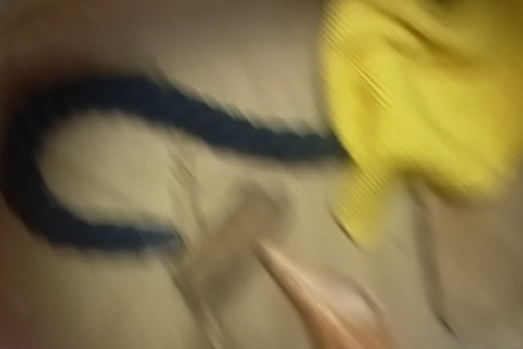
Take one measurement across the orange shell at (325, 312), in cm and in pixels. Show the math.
True size: about 2.9 cm
Opposite edges: (304, 326), (363, 290)
Size in the image = sqrt((363 - 304)^2 + (326 - 290)^2) = 69 px
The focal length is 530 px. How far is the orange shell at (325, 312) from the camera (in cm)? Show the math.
Distance = focal length * true size / size in the image = 530 * 2.9 / 69 = 22.3 cm
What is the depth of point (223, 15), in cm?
22.3
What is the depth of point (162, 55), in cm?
22.7
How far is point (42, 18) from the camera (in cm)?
20.5
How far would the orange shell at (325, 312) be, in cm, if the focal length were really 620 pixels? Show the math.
Distance = focal length * true size / size in the image = 620 * 2.9 / 69 = 26.1 cm
